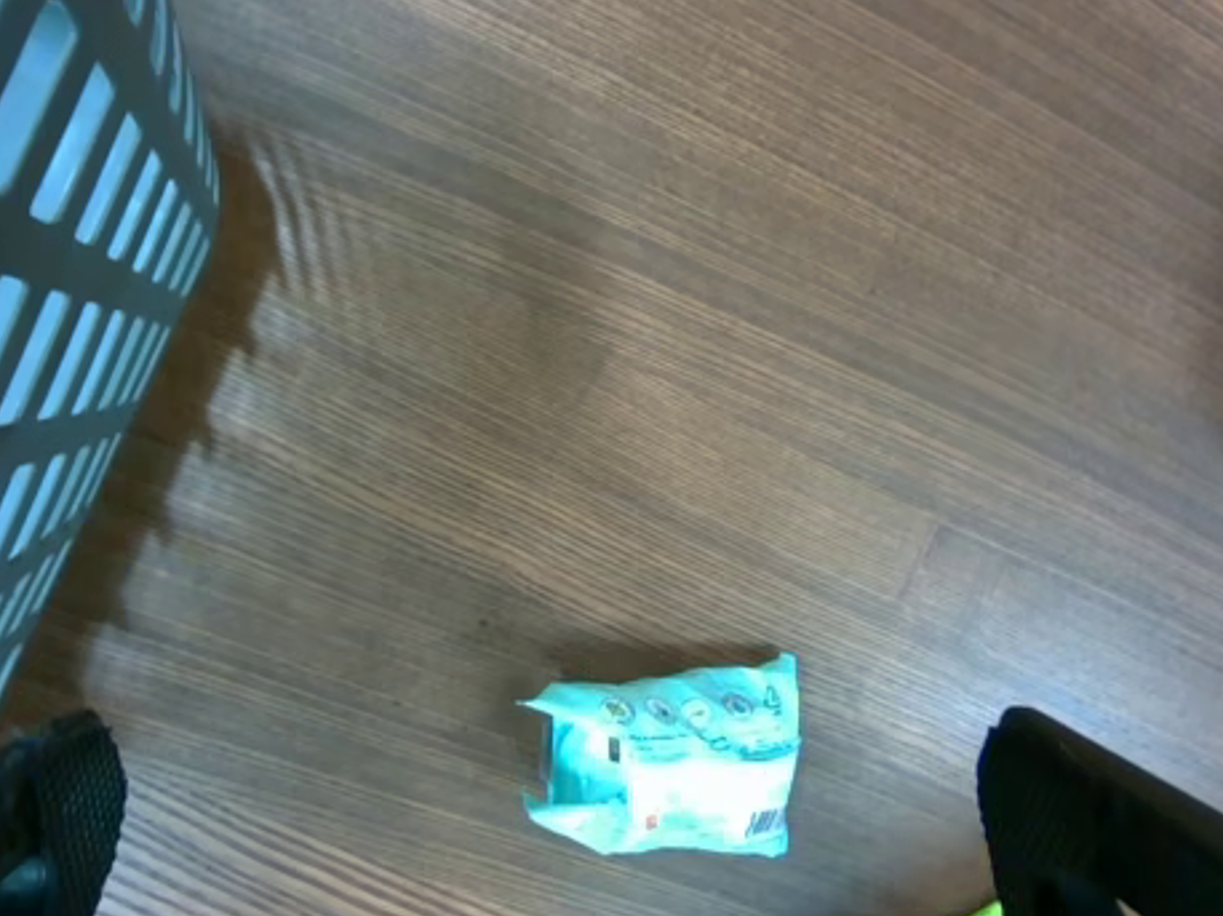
Hey, how wide's the teal packet in millimeters? Leave out the unit.

60

What does the teal packet measure lengthwise in millimeters? Leave out the unit.

97

If I'm looking through this camera, how far away is the teal packet in millimeters? Leave out the unit.

312

